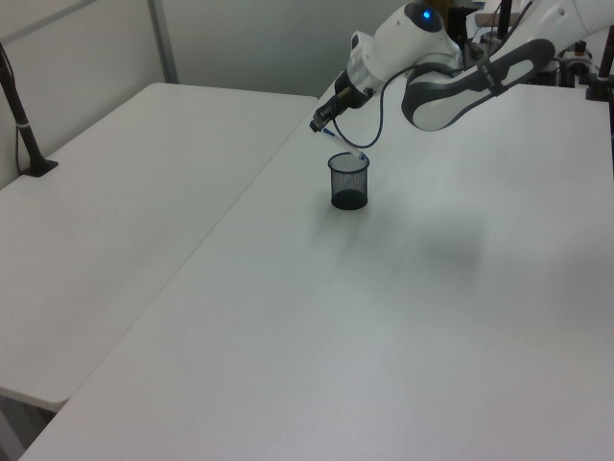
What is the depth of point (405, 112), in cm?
103.9
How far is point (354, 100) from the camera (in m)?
1.128
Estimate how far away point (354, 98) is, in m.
1.124
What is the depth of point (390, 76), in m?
1.062
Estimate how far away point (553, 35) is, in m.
0.898
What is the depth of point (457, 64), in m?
1.034
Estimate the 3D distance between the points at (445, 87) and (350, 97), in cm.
21.1
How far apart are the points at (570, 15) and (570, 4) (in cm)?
1.6
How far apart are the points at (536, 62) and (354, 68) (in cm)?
31.9
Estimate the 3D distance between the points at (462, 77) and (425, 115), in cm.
8.7
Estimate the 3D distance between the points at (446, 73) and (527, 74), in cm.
13.4
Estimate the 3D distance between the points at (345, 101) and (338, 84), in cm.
3.6
